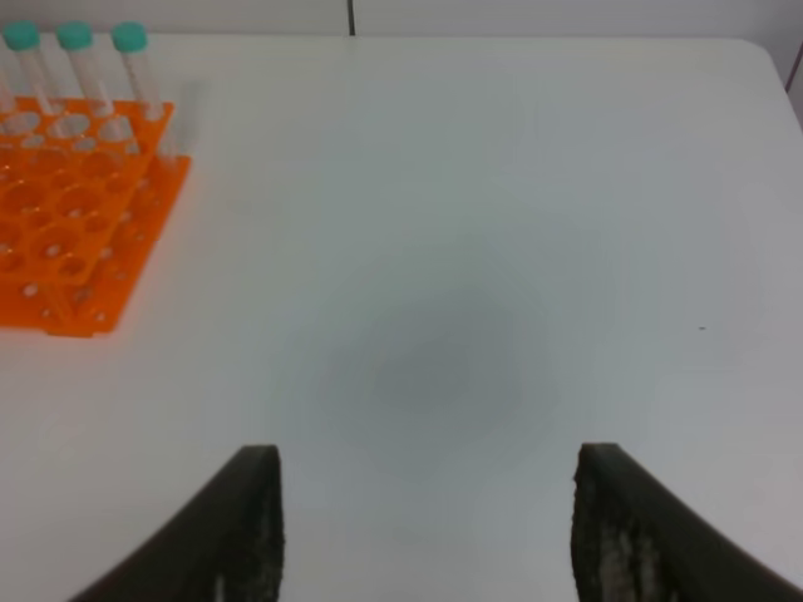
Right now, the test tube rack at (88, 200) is 42.2 cm from the gripper tips.
